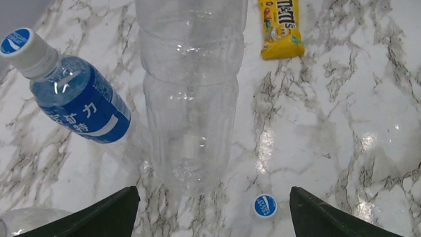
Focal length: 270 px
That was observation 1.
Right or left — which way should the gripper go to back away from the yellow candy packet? left
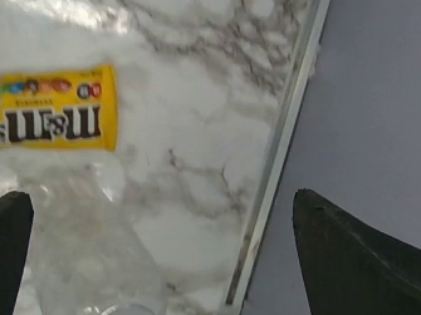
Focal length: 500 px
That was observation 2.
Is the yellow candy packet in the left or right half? left
